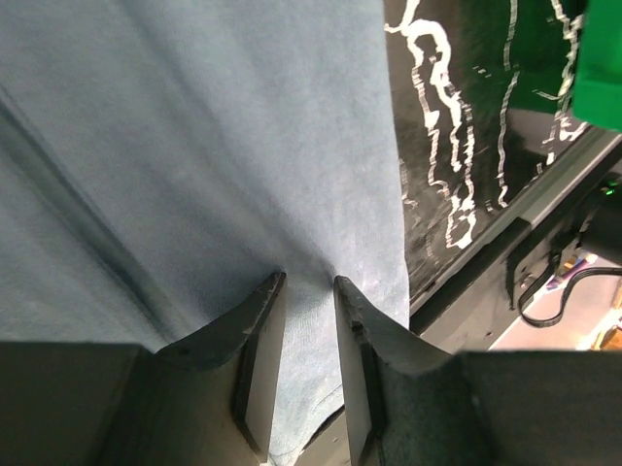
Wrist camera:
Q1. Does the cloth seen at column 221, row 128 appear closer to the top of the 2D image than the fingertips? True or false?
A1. True.

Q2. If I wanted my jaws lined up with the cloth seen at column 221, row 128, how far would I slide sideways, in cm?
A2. Left 2.5cm.

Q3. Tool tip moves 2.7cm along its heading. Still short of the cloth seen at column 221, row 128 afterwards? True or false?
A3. False.

